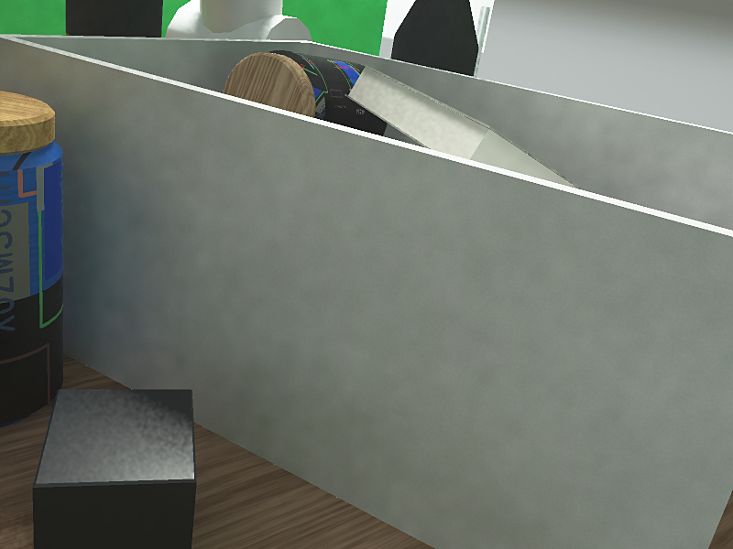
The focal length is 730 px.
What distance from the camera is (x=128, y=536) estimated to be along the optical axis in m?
0.258

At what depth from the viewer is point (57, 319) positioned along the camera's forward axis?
0.363 m

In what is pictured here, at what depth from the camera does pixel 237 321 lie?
35.0 centimetres

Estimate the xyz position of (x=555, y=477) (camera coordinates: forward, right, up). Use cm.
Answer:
(28.5, 7.4, -7.9)

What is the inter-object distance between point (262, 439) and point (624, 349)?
0.605 feet

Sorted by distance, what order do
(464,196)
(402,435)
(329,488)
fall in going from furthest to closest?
1. (329,488)
2. (402,435)
3. (464,196)

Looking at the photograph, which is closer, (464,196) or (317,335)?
(464,196)

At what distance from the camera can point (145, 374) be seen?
394mm

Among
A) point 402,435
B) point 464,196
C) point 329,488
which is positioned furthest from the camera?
point 329,488

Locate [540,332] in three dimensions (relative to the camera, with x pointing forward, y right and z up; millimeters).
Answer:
(273, 65, -22)

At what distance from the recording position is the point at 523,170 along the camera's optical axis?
356 mm

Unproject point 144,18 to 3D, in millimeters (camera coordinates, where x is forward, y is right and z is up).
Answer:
(588, -179, 206)

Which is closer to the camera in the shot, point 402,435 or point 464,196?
point 464,196

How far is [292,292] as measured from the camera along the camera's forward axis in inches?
12.92

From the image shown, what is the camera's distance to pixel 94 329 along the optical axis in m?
0.406

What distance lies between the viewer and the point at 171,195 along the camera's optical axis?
0.350 m

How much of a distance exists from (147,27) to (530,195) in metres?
0.443

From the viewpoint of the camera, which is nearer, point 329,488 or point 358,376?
point 358,376

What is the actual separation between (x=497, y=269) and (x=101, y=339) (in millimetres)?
239

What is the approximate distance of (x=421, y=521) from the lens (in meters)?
0.325

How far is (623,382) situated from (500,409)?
0.165ft

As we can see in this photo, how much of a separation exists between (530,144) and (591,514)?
1.096ft

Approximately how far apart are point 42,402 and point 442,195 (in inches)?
9.04
